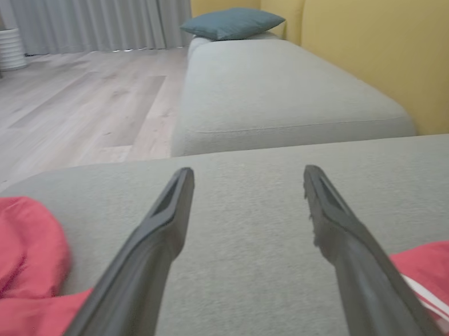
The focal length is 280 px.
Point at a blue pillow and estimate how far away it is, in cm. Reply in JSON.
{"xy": [235, 23], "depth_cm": 156.7}
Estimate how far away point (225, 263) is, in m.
0.24
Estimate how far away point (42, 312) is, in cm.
18.4
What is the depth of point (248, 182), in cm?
34.6
